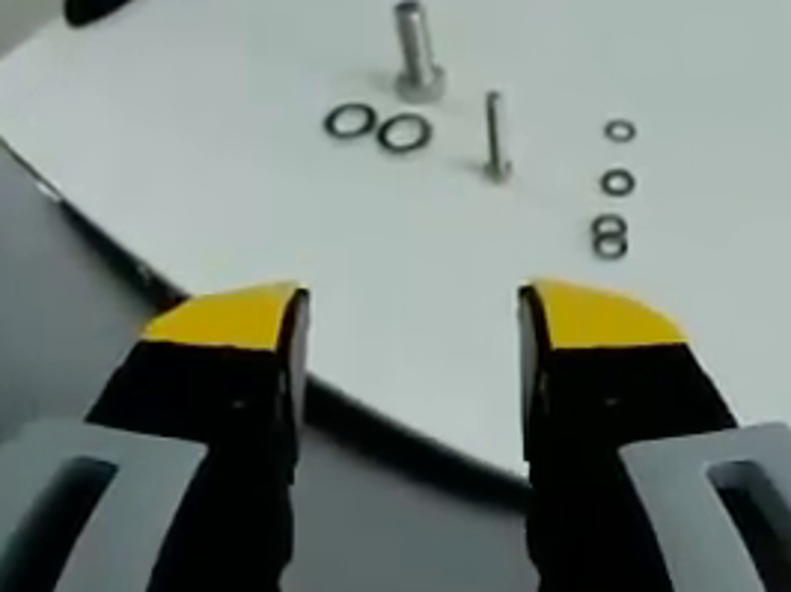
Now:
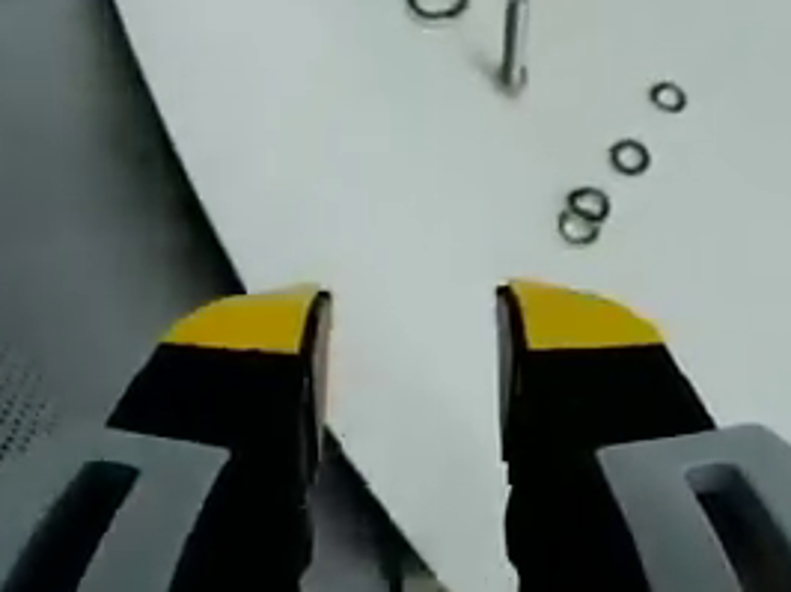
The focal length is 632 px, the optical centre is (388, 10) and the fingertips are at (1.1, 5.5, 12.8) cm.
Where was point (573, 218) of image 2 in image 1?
[604, 240]
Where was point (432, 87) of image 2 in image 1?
[427, 203]
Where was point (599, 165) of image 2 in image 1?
[596, 197]
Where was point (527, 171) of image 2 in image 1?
[536, 231]
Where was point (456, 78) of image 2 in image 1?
[446, 189]
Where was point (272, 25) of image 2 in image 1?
[271, 205]
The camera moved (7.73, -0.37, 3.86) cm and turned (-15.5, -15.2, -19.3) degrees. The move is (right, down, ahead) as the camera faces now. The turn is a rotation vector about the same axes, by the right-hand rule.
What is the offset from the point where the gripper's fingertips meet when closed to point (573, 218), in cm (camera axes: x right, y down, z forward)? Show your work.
In image 1: (604, 240)
Lens distortion: large, but it has little effect on this depth
Corrected for the turn = (604, 240) rotated by (15.5, 15.2, 19.3) degrees = (718, 165)
Disparity in x = 718 − 573 = 145 px
Pixels from centre = 718 − 388 = 330 px
Depth = (focal length × move right − pixels from centre × move ahead) / disparity = (632 × 7.73 − 330 × 3.86) / 145 = (4885.36 − 1273.8) / 145 = 3611.56 / 145 = 24.9 cm
Right of the camera ≈ 7.9 cm
Down from the camera ≈ 8.8 cm
From the fingertips = (right, down, depth) − fingertips = (7.9, 8.8, 24.9) − (1.1, 5.5, 12.8) = (6.8, 3.3, 12.1) cm
Would closing now pinch that exact spot? no
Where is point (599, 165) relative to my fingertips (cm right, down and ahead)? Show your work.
In image 1: (596, 197)
Lens distortion: large, but it has little effect on this depth
Corrected for the turn = (596, 197) rotated by (15.5, 15.2, 19.3) degrees = (729, 124)
Disparity in x = 729 − 599 = 130 px
Pixels from centre = 729 − 388 = 341 px
Depth = (focal length × move right − pixels from centre × move ahead) / disparity = (632 × 7.73 − 341 × 3.86) / 130 = (4885.36 − 1316.26) / 130 = 3569.1 / 130 = 27.5 cm
Right of the camera ≈ 9.8 cm
Down from the camera ≈ 7.2 cm
From the fingertips = (right, down, depth) − fingertips = (9.8, 7.2, 27.5) − (1.1, 5.5, 12.8) = (8.7, 1.7, 14.7) cm
Would closing now pinch that exact spot? no
